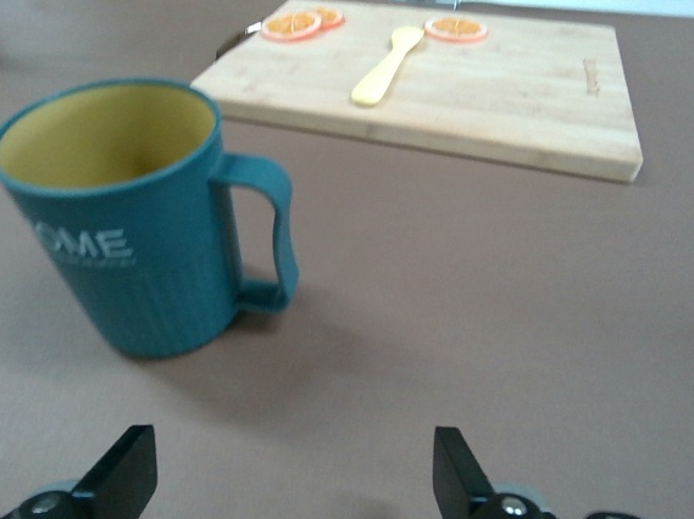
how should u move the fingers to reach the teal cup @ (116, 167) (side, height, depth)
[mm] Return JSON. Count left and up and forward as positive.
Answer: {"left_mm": 88, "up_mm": 108, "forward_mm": 68}
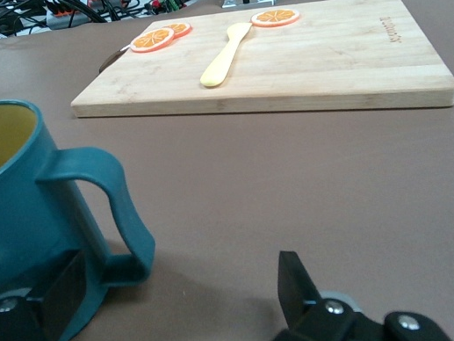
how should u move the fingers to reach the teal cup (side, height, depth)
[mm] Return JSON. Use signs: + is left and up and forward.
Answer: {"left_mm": 54, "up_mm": 45, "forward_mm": -51}
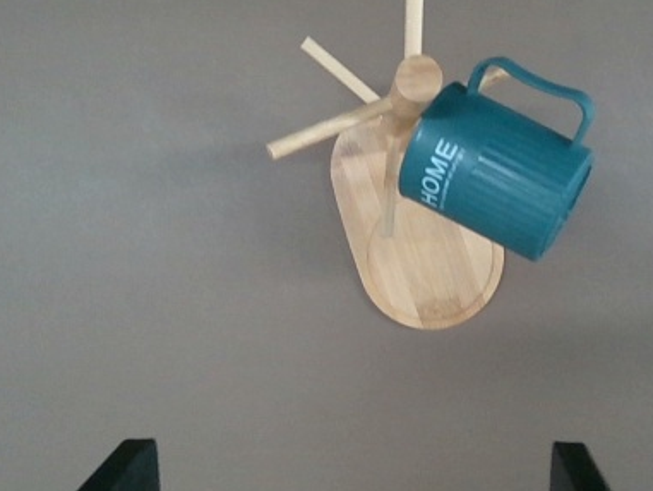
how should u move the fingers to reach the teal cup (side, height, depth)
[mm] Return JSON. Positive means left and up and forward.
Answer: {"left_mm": -62, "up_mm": 79, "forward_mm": 226}
